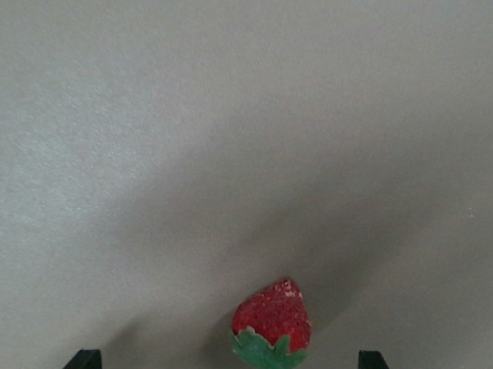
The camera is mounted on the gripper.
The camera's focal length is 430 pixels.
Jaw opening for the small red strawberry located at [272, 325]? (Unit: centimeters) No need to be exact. 3 cm.
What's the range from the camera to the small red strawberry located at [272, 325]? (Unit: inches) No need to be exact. 6 in.
